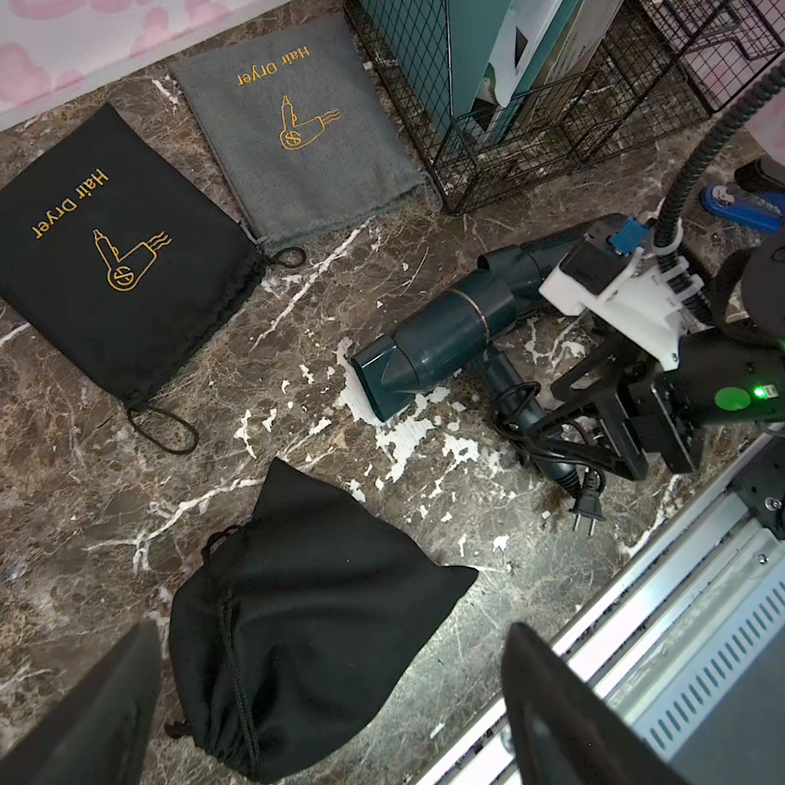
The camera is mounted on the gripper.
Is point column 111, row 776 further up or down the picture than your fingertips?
down

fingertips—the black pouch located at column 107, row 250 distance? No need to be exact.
0.44 m

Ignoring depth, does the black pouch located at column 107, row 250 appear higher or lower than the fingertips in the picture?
higher

